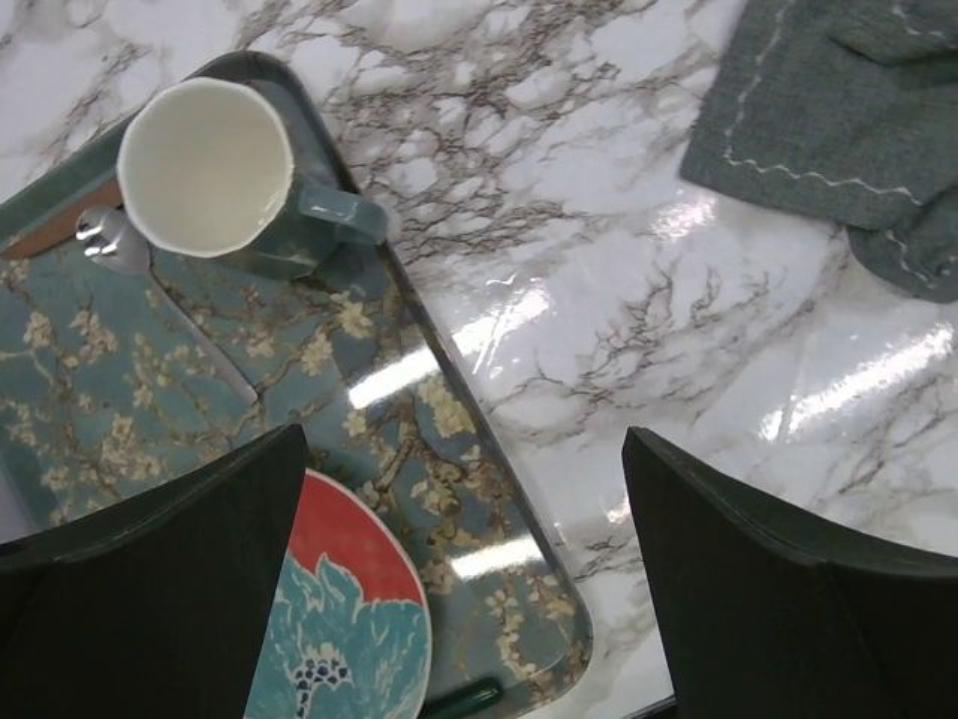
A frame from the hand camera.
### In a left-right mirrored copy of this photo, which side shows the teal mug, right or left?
right

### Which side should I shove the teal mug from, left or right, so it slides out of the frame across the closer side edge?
right

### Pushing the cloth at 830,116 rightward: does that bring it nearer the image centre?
no

